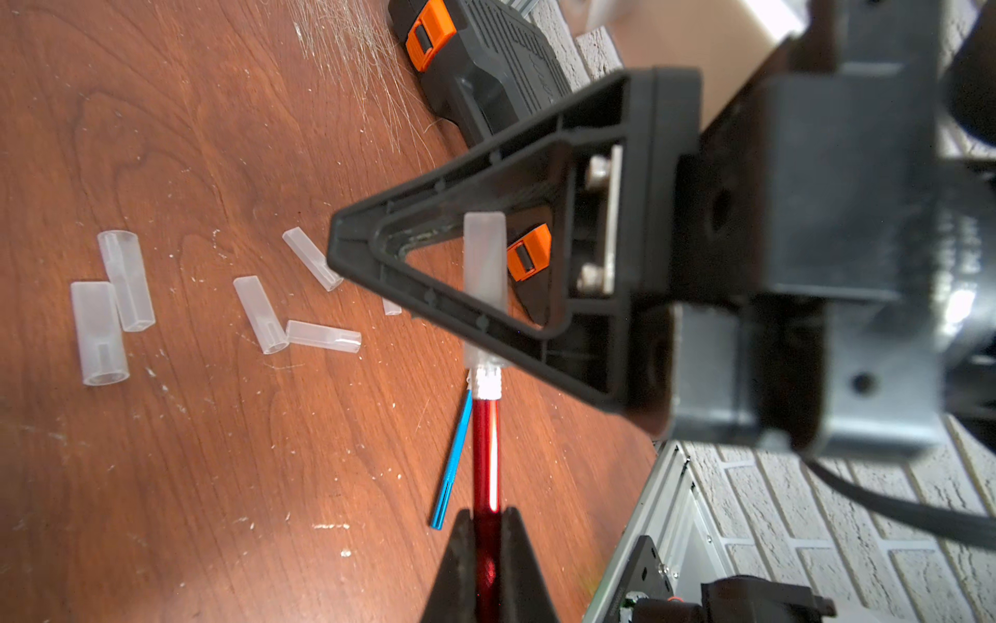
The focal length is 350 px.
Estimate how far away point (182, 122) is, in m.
0.198
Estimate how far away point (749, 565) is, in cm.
56.0
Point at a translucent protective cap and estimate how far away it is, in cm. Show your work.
Pixel: (95, 308)
Opposite edges: (92, 281), (106, 384)
Size in pixels = sqrt((106 - 92)^2 + (384 - 281)^2) = 104 px
Actual size: about 4.2 cm
Depth = focal length * actual size / size in pixels = 350 * 4.2 / 104 = 14.1 cm
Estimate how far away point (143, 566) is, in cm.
13.5
